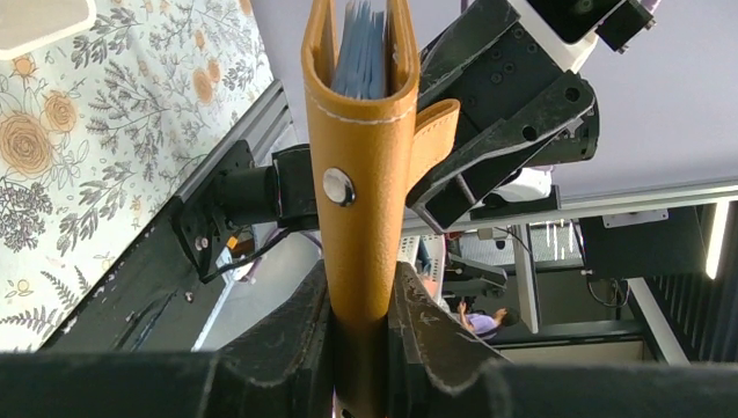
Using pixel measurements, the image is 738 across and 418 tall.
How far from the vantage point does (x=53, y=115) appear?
1.136 feet

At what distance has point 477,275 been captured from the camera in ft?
4.844

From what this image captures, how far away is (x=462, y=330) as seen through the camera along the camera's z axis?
90mm

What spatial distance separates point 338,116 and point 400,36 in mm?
22

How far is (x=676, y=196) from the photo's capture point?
823mm

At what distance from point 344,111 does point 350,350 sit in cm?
5.9

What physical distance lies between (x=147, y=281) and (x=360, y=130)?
401 mm

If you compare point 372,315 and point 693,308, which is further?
point 693,308

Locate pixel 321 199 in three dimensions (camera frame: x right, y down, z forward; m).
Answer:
(-0.008, -0.002, 0.087)

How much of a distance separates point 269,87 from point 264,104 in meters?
0.044

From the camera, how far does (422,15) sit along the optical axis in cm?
74.3

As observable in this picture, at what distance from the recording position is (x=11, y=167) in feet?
1.008

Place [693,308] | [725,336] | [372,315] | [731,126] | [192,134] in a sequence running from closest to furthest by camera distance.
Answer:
1. [372,315]
2. [192,134]
3. [731,126]
4. [725,336]
5. [693,308]

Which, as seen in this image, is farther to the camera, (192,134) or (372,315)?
(192,134)

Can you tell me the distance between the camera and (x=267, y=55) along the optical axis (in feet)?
2.580

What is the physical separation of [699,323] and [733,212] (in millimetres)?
1103

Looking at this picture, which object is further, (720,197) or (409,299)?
(720,197)

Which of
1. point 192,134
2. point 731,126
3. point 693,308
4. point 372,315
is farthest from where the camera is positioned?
point 693,308

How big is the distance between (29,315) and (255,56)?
51.0 centimetres

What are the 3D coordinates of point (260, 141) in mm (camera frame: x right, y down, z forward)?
(-151, -93, 689)

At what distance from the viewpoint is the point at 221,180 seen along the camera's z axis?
540 millimetres

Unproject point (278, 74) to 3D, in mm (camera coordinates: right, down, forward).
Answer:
(-146, -217, 803)

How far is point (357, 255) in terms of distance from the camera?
0.091 metres
